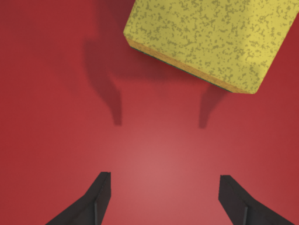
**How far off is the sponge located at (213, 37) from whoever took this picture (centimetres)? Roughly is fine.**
13

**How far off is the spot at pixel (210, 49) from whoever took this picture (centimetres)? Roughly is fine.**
13

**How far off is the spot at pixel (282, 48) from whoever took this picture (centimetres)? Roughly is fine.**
17

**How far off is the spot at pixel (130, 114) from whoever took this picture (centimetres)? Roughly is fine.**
18

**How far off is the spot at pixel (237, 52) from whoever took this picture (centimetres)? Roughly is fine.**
13

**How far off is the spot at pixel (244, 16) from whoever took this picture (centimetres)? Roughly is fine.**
13

